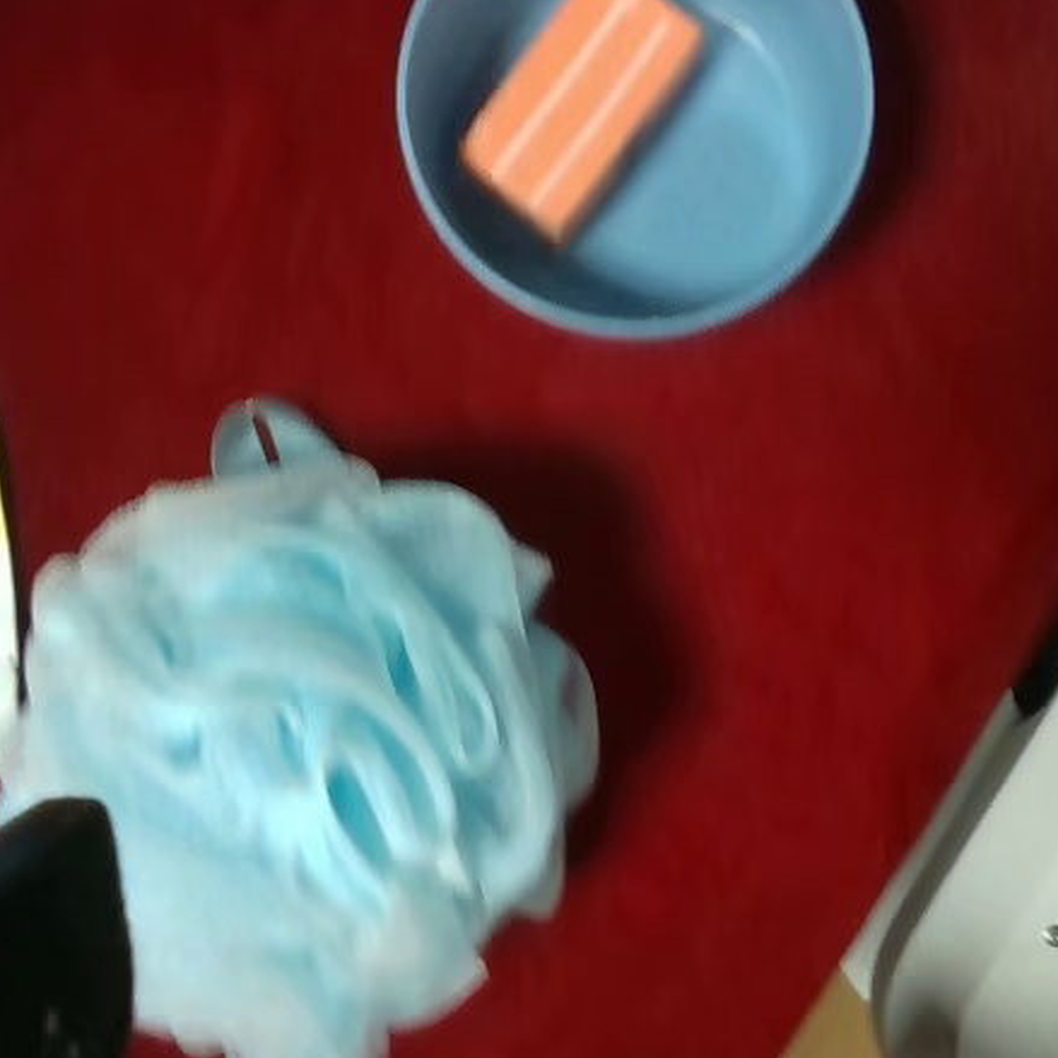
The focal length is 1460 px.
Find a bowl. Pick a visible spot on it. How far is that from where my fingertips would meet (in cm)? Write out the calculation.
Where the fingertips would meet: pixel (698, 878), depth ≈ 12.4 cm
Bowl: pixel (733, 189), depth ≈ 40.3 cm
Forward = object depth − fingertip depth = 40.3 − 12.4 = 27.9 cm
Right of the fingertips ≈ 1.7 cm
Down from the fingertips ≈ -12.2 cm
Total distance = √(forward² + right² + down²) = √(27.9² + 1.7² + (-12.2)²) = 30.5 cm
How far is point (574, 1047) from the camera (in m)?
0.411
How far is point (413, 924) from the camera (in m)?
0.307
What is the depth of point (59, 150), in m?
0.403
